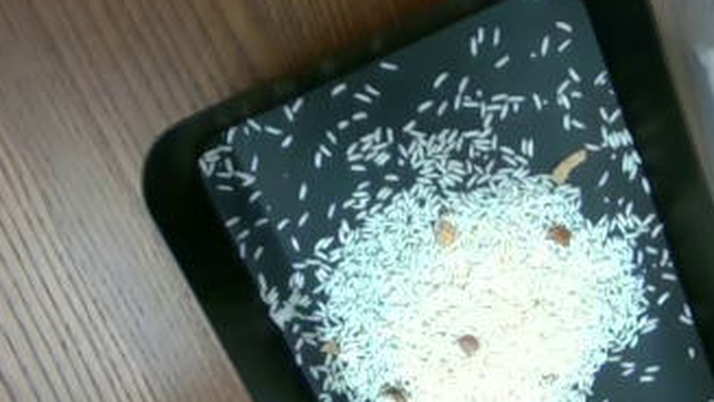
What is the depth value of pixel (459,66)?
(a) 11.2 inches (b) 5.7 inches (c) 2.9 inches (d) 22.1 inches
Answer:
a
Camera distance of pixel (134,38)?
(a) 11.4 inches (b) 21.0 inches (c) 3.3 inches (d) 6.1 inches
Answer:
a
Checking: how far is pixel (12,132) from my camera right now?
(a) 39.0 inches (b) 21.5 inches (c) 11.9 inches (d) 70.6 inches
Answer:
c
